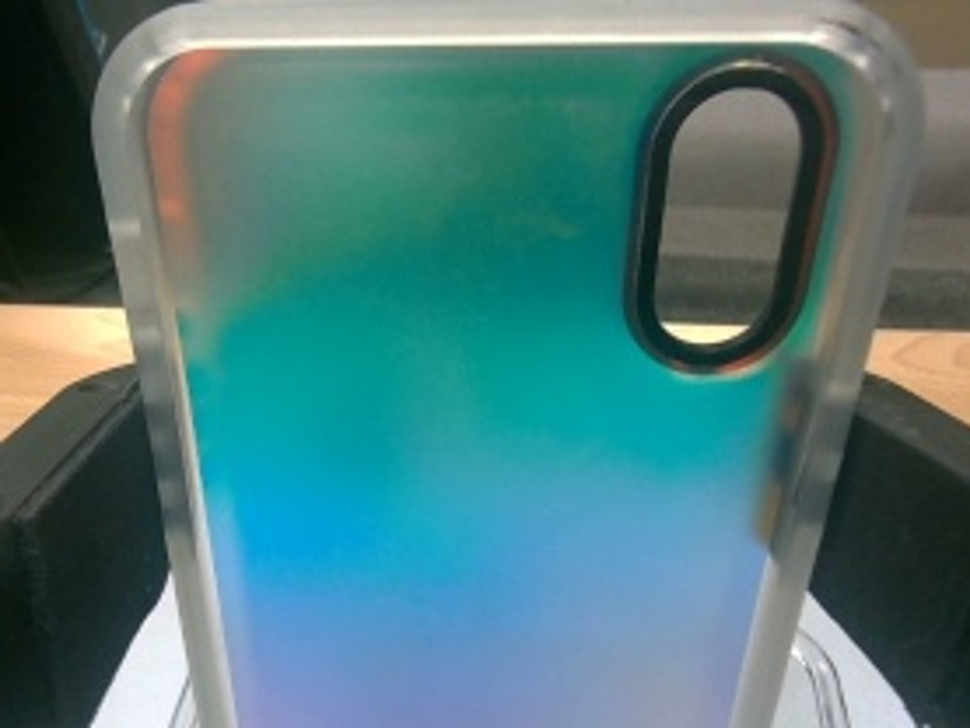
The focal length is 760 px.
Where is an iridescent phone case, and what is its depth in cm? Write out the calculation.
Position in the image: (463, 488)
Opposite edges: (148, 420), (849, 420)
Size in pixels = 849 - 148 = 701 px
Real size ≈ 7.9 cm
Distance = focal length · real size / size in pixels = 760 · 7.9 / 701 = 8.6 cm
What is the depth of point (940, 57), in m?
1.144
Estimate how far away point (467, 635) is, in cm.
9.9
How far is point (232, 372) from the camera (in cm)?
8.6
